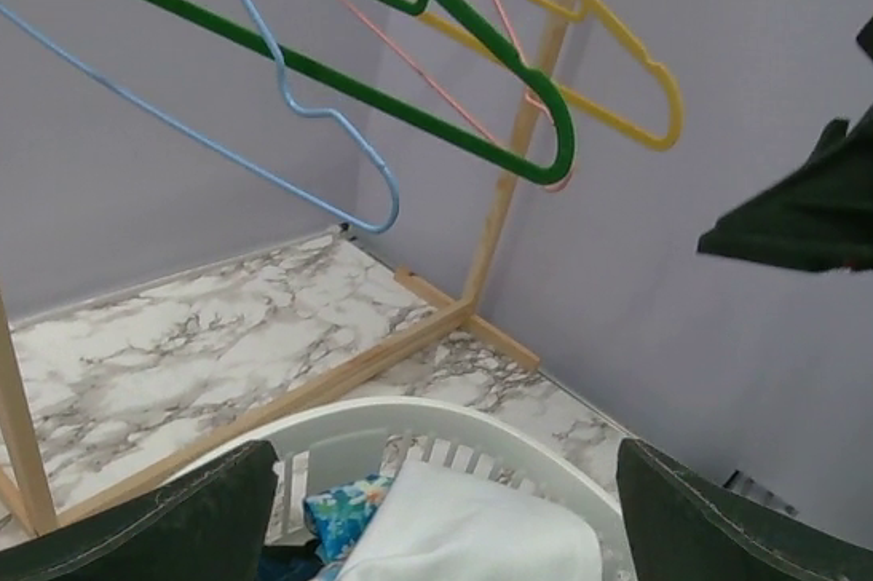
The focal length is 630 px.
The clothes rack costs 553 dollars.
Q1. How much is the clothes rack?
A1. 553 dollars

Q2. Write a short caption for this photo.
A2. Colorful hangers hang on a wooden rack above a white basket of laundry on a marble-patterned surface.

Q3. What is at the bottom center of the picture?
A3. A laundry basket with fabric items

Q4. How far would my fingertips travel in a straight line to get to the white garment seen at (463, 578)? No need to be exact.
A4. About 0.28m.

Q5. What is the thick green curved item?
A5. It is a clothes hanger.

